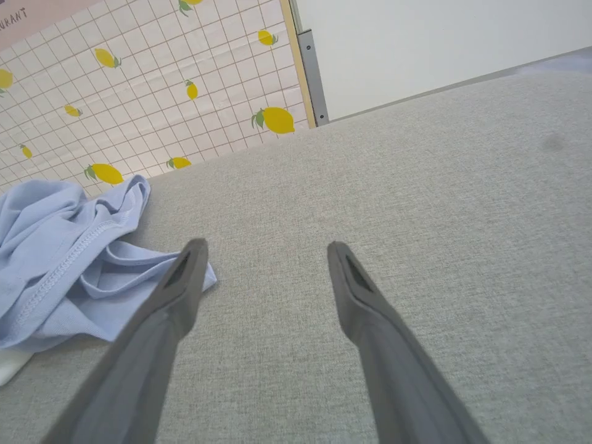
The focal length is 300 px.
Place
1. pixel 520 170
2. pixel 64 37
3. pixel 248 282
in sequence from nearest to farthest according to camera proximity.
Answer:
1. pixel 248 282
2. pixel 520 170
3. pixel 64 37

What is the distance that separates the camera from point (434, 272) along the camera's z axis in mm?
189

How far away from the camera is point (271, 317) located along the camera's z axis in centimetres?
18.8

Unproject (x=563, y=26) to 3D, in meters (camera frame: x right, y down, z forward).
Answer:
(0.826, -0.604, 0.989)

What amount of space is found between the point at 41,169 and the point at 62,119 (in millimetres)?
223

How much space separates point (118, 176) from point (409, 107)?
0.935 metres

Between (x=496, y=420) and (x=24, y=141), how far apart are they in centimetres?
122.5

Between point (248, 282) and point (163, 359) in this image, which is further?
point (248, 282)

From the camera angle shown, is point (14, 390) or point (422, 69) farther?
point (422, 69)

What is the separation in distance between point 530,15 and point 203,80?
996 mm

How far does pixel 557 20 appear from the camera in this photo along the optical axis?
3.202 feet

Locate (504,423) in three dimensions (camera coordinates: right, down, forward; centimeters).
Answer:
(8.4, 8.2, 13.0)

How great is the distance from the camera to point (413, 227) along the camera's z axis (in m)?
0.218

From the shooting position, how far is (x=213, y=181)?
0.347 meters

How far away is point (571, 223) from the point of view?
195 mm

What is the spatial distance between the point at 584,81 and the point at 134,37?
34.12 inches

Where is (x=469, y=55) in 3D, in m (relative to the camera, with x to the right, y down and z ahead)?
(0.549, -0.531, 1.016)

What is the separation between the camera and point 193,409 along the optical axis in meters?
0.158

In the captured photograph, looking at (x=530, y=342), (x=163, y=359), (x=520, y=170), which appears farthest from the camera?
(x=520, y=170)

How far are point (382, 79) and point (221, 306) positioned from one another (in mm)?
1041

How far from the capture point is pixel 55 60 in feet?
2.350

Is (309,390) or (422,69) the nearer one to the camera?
(309,390)

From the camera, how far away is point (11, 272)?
208 mm
